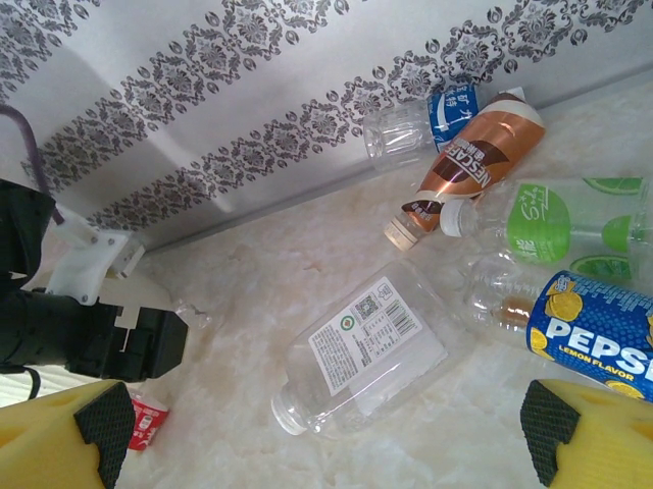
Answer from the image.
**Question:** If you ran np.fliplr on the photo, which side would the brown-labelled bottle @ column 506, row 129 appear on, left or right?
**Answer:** Left

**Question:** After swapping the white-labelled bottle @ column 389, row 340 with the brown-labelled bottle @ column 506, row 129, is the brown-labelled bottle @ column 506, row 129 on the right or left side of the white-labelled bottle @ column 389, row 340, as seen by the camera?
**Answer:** Left

